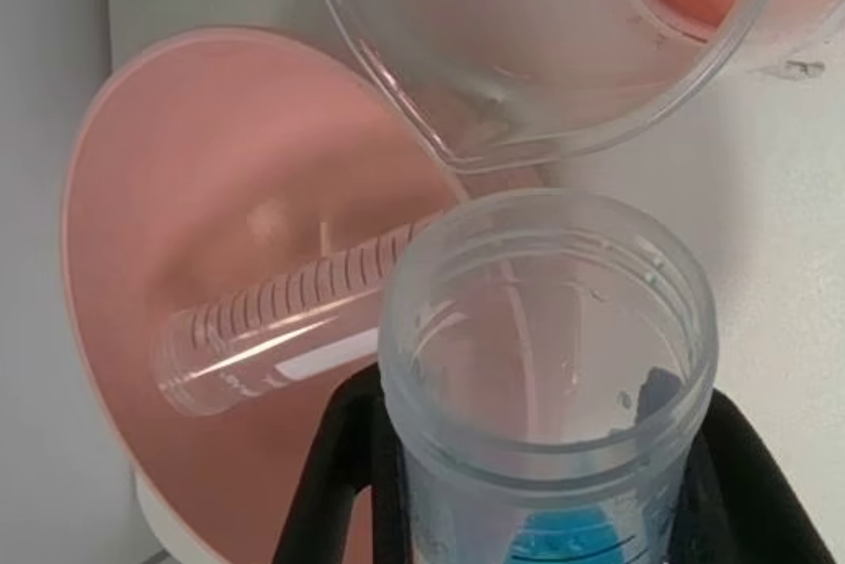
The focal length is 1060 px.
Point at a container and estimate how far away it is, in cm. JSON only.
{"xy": [540, 38], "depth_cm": 21.0}
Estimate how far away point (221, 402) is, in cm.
30.6
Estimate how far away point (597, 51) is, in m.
0.223
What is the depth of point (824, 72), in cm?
23.6
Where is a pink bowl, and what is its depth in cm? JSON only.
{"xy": [195, 182], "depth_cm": 29.2}
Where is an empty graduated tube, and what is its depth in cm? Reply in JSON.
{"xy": [283, 331], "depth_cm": 28.3}
